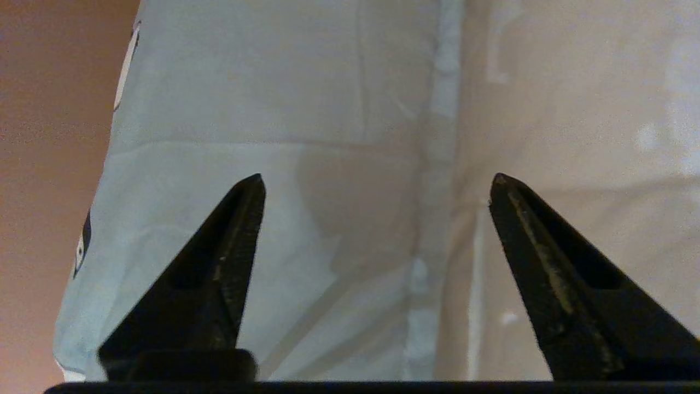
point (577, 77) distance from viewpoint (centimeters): 22.0
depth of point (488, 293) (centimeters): 22.6
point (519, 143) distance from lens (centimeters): 23.3
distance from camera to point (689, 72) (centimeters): 19.0
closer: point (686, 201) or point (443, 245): point (686, 201)
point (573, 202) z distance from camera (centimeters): 20.9
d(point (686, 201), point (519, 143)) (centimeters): 9.0
